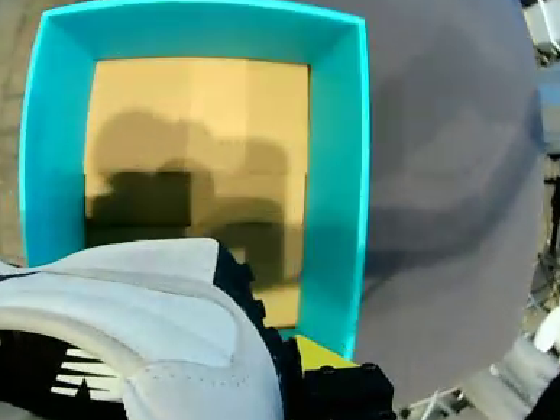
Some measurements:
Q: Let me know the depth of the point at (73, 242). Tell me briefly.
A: Its depth is about 0.288 m.
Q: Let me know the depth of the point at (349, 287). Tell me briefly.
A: Its depth is about 0.278 m.
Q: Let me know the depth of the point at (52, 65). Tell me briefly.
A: Its depth is about 0.203 m.
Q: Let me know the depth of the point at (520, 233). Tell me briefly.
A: Its depth is about 0.540 m.
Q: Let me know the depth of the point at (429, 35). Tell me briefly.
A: Its depth is about 0.423 m.
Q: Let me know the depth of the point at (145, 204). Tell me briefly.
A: Its depth is about 0.340 m.
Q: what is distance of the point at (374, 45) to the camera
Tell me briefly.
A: The depth is 0.399 m.
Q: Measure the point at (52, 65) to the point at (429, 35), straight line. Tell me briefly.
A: About 0.544 m apart.
